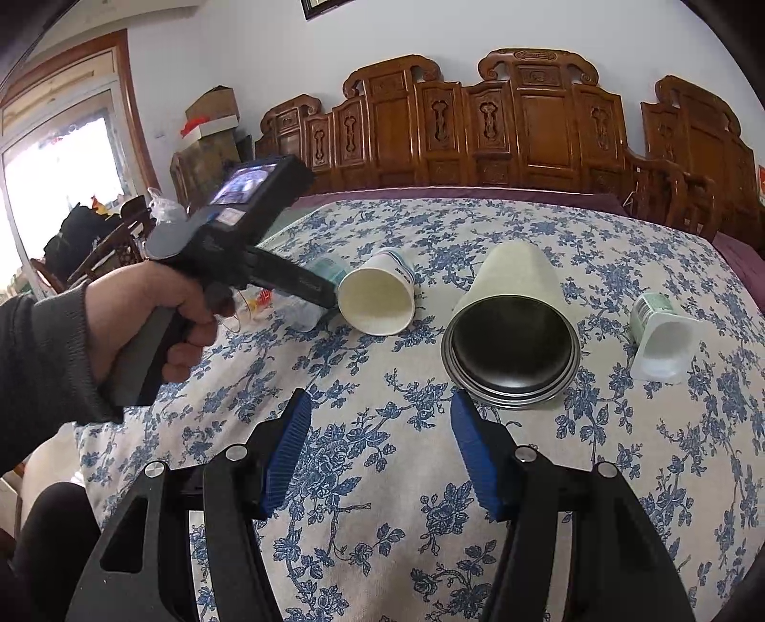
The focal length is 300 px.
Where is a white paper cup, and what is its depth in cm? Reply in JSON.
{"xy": [376, 296], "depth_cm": 27.3}
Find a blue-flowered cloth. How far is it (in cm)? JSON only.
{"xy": [381, 530], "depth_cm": 14.4}
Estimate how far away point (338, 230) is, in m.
0.566
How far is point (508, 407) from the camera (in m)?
0.192
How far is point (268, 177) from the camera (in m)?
0.181
